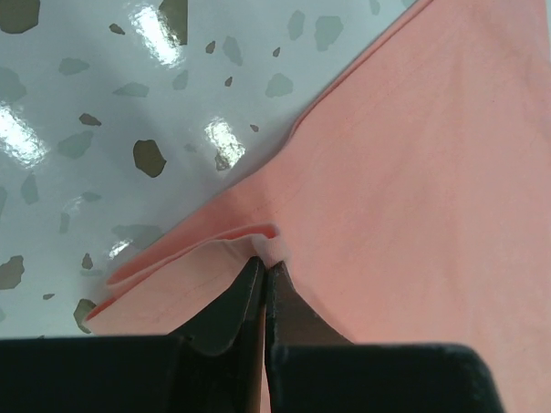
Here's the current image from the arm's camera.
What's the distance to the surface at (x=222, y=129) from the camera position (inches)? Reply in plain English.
The surface at (x=222, y=129) appears at a camera distance of 7.2 in.
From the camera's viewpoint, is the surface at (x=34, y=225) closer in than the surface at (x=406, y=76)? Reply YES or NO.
YES
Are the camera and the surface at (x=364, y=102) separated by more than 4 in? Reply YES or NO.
YES
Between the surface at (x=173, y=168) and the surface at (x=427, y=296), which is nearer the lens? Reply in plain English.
Between the surface at (x=173, y=168) and the surface at (x=427, y=296), the nearer to the camera turns out to be the surface at (x=173, y=168).
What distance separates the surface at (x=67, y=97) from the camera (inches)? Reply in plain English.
Judging by eye, the surface at (x=67, y=97) is 6.3 in from the camera.
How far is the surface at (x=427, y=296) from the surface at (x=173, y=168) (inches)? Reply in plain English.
The surface at (x=427, y=296) and the surface at (x=173, y=168) are 8.2 in apart.
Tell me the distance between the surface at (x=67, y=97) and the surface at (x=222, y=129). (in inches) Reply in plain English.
Going straight from the surface at (x=67, y=97) to the surface at (x=222, y=129) covers 2.7 in.
